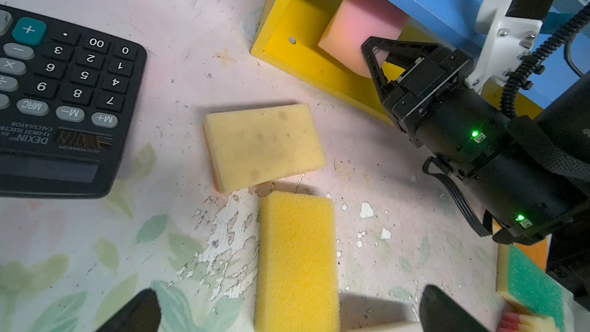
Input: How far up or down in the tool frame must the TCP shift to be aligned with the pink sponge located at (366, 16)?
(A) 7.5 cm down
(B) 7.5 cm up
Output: (B)
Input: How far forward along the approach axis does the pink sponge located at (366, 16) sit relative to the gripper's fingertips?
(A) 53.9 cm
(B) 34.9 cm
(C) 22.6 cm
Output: (C)
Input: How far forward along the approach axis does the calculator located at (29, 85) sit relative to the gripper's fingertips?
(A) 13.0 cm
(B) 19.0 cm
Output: (A)
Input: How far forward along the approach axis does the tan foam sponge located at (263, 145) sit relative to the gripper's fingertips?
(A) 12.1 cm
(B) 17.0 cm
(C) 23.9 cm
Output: (B)
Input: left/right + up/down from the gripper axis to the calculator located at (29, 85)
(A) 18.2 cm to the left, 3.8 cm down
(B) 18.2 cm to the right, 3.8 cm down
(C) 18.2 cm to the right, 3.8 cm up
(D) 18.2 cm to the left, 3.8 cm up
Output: (D)
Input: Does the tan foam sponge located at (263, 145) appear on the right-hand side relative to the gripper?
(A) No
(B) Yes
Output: (A)
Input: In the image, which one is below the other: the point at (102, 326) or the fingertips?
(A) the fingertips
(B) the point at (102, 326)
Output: (B)
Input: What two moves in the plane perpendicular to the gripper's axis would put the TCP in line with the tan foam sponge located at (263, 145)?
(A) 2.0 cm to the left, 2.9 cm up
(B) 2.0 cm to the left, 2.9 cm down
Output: (B)
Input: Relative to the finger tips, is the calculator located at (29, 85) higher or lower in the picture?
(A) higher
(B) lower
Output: (A)
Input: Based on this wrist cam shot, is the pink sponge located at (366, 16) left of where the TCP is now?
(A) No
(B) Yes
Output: (A)
